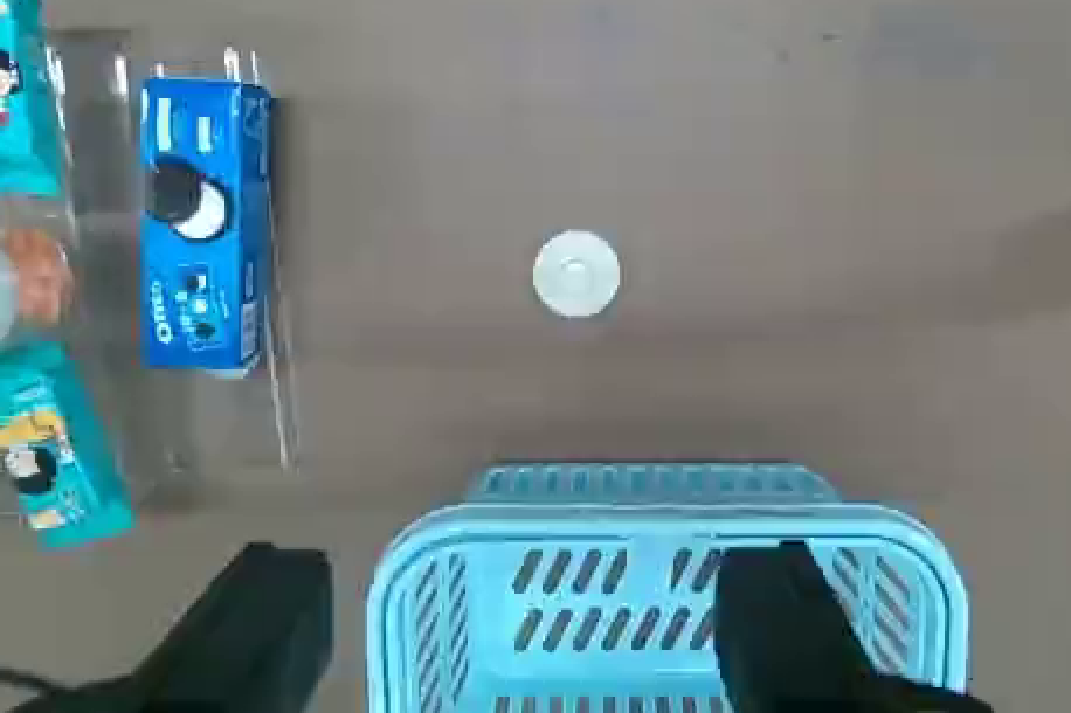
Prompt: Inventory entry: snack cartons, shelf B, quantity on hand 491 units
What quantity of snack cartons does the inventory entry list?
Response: 491 units

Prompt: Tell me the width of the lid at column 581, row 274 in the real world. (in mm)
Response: approx. 62 millimetres

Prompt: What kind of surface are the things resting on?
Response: They are on a plain, smooth, grey-brown surface.

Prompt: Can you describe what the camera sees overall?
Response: A light blue plastic basket sits at the bottom of the view, with two dark gripper fingers near it. On the left, a blue Oreo box and teal packages are in or around a clear container. A small round white object lies by itself near the middle.

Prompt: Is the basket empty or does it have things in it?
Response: The part of the basket that can be seen looks empty.

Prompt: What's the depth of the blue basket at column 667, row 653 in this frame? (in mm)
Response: approx. 668 millimetres

